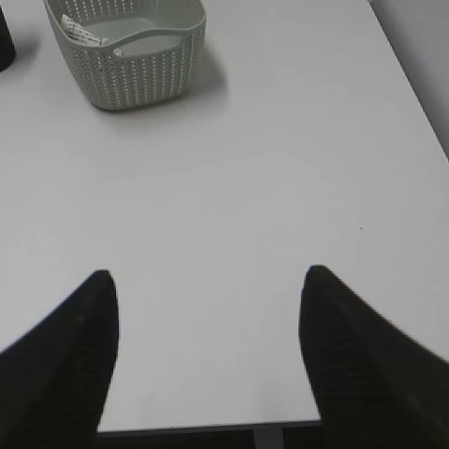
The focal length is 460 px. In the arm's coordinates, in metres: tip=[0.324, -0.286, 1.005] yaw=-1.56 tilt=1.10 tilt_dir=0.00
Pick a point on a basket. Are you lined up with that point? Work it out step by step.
Basket: pixel (145, 65)
Going straight down, the gripper lands: below the image
Offset right in the image ≈ -0.056 m
Offset up in the image ≈ 0.334 m
Image right, in the arm's axes = (cos(yaw), sin(yaw)) = (cos(-1.56), sin(-1.56)) = (0.011, -1.000)
Image up, in the arm's axes = (-sin(yaw), cos(yaw)) = (1.000, 0.011)
Move = offset right × image right + offset up × image up = -0.056 × (0.011, -1.000) + 0.334 × (1.000, 0.011) = (0.333, 0.060) m
New position = tip + move = (0.324, -0.286) + (0.333, 0.060) = (0.657, -0.226) m
Distance to move = √(0.333² + 0.060²) = 0.338 m
Lined up (within 0.02 m)? 0.338 ≥ 0.02, so no
